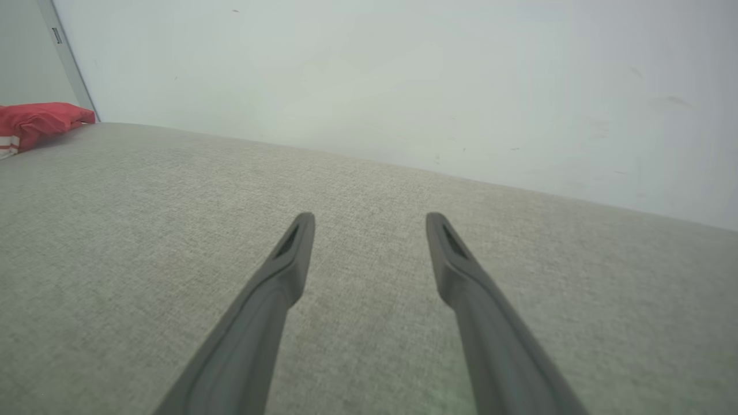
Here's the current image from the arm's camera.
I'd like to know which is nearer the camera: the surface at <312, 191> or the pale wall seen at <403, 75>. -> The surface at <312, 191> is nearer the lens.
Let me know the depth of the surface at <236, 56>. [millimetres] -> Approximately 529 millimetres.
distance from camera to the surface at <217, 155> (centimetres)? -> Estimated at 30.5 centimetres.
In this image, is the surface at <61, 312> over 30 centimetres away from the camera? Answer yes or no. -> no
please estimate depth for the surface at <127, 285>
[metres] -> It's 0.131 metres away.
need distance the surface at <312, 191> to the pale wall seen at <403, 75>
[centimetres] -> Roughly 28.6 centimetres.
